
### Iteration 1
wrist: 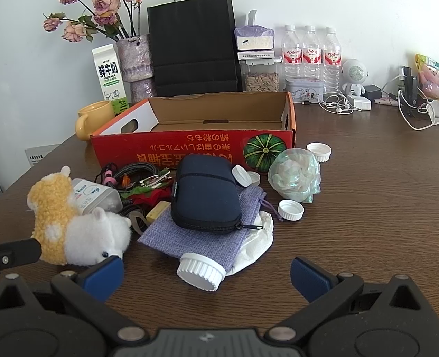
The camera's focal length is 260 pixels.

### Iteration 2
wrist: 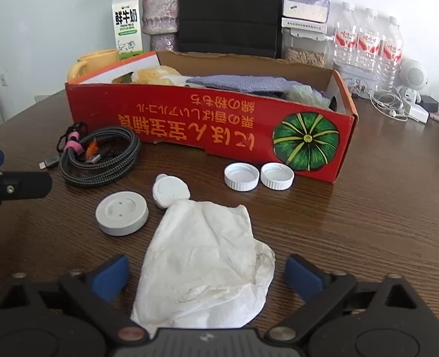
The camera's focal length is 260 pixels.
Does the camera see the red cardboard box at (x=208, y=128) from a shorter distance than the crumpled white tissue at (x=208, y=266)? No.
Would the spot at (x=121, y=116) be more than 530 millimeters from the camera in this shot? No.
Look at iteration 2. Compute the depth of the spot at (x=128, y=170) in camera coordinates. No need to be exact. About 239 millimeters.
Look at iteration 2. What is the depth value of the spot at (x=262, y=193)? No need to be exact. About 217 millimeters.
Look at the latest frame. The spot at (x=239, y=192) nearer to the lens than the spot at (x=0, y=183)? No.
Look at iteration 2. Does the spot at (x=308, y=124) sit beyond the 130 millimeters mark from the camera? Yes.
